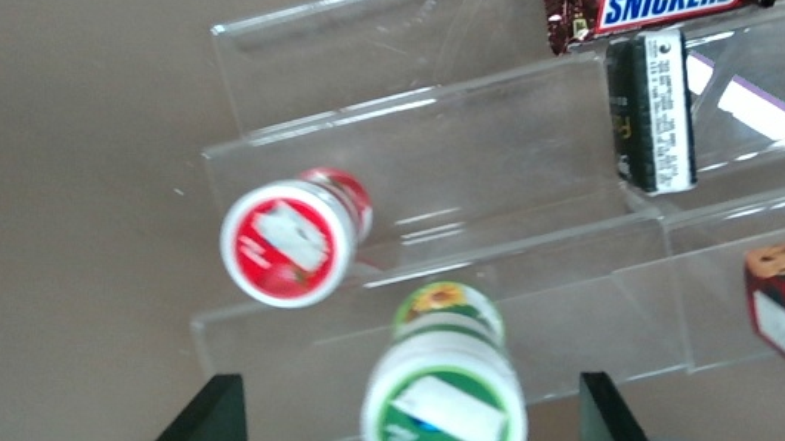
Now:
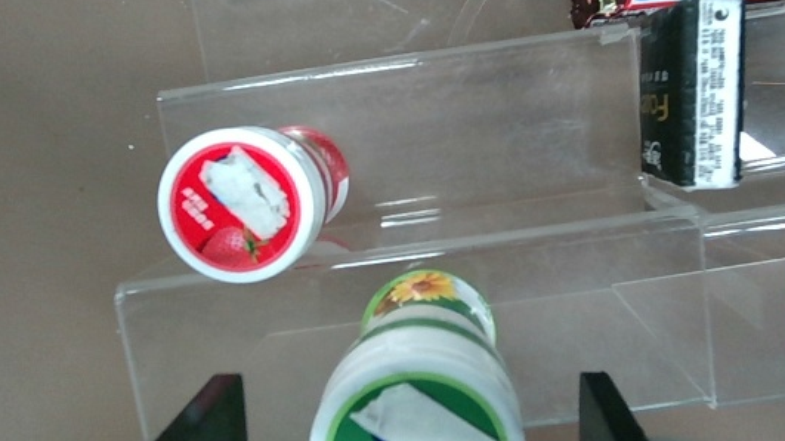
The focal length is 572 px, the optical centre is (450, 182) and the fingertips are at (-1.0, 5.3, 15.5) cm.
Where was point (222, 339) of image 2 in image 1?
[279, 350]
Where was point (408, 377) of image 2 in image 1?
[431, 370]
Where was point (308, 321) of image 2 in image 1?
[349, 330]
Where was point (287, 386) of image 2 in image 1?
[338, 387]
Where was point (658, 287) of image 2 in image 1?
[635, 276]
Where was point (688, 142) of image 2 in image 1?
[648, 156]
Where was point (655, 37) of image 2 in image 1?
[615, 68]
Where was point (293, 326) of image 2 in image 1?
[336, 334]
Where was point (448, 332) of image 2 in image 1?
[461, 333]
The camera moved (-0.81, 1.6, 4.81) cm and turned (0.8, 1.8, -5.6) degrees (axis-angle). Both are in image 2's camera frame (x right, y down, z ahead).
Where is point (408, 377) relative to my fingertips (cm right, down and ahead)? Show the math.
Same point in image 1: (431, 370)
Lens distortion: small
Corrected for the turn = (431, 370) rotated by (-0.8, -1.8, 5.6) degrees = (394, 376)
Disparity in x = 394 - 408 = -14 px
Pixels from centre = 394 - 450 = -56 px
Depth = (focal length × move right - pixels from centre × move ahead) / disparity = (572 × (-0.81) - (-56) × 4.81) / (-14) = (-463.32 - (-269.36)) / (-14) = -193.96 / (-14) = 13.9 cm
Right of the camera = (x - centre x) × depth / focal length = (408 - 450) × 13.9 / 572 = -1.0 cm
Down from the camera = (y - centre y) × depth / focal length = (377 - 182) × 13.9 / 572 = 4.7 cm
From the fingertips = (right, down, depth) - fingertips = (-1.0, 4.7, 13.9) - (-1.0, 5.3, 15.5) = (0.0, -0.6, -1.6) cm
Between the fingers? yes
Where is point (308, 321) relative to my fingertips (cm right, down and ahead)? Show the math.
Same point in image 1: (349, 330)
Lens distortion: small
Corrected for the turn = (349, 330) rotated by (-0.8, -1.8, 5.6) degrees = (315, 328)
Disparity in x = 315 - 308 = 7 px, too small to triangulate
Depth by eye ≈ 23.1 cm
Right of the camera = (x - centre x) × depth / focal length = (308 - 450) × 23.1 / 572 = -5.7 cm
Down from the camera = (y - centre y) × depth / focal length = (321 - 182) × 23.1 / 572 = 5.6 cm
From the fingertips = (right, down, depth) - fingertips = (-5.7, 5.6, 23.1) - (-1.0, 5.3, 15.5) = (-4.7, 0.3, 7.6) cm
Between the fingers? no
